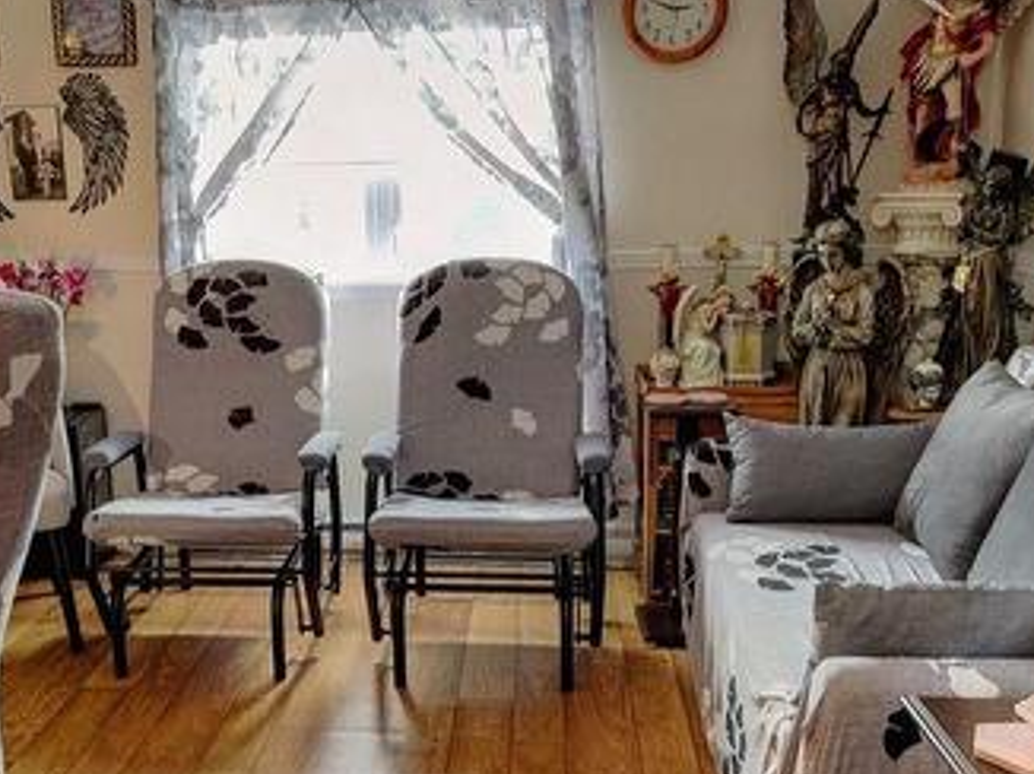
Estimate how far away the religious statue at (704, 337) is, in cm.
339.8
